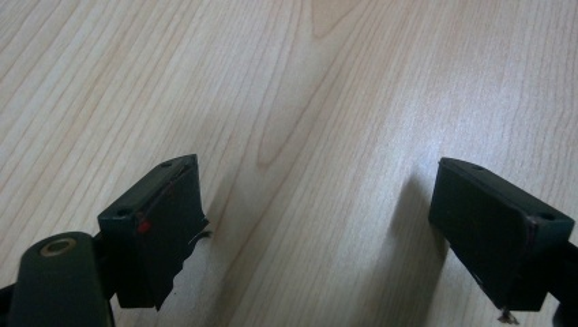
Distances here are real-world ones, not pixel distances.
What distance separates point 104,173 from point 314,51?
0.095 metres

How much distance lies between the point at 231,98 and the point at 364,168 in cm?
5.8

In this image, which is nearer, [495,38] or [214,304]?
[214,304]

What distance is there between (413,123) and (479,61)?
38mm

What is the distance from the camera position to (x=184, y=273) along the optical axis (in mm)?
100

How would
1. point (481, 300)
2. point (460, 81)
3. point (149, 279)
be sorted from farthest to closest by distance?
1. point (460, 81)
2. point (481, 300)
3. point (149, 279)

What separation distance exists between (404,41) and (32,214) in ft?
0.519

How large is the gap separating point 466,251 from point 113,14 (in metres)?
0.163

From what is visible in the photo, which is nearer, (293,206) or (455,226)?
(455,226)

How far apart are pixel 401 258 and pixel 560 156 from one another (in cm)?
6.9

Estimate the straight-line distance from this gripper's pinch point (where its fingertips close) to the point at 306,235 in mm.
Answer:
21

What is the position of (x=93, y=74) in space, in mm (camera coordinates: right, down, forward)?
(-82, -38, 124)

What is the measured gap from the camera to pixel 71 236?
0.199ft

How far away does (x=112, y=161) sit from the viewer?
0.113m

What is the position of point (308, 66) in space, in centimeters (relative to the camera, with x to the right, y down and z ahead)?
(0.8, -3.9, 11.9)

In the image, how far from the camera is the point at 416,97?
113mm

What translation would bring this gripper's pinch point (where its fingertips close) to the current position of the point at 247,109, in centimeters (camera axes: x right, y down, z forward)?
(-2.6, -2.9, 0.2)

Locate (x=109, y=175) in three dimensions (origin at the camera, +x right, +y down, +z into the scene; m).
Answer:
(-0.068, 0.004, 0.111)

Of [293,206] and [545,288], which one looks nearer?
[545,288]

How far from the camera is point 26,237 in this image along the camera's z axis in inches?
4.19

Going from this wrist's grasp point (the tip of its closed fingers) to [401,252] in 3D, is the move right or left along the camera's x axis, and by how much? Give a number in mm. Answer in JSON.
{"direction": "right", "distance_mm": 28}

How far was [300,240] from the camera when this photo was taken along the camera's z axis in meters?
0.101

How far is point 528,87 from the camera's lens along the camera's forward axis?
0.368 ft

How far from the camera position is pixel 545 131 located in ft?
0.353

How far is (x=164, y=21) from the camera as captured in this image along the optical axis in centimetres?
12.9

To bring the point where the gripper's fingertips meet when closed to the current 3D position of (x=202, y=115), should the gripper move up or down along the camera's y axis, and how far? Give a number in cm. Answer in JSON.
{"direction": "up", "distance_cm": 2.7}

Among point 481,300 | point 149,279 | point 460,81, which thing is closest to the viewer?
point 149,279
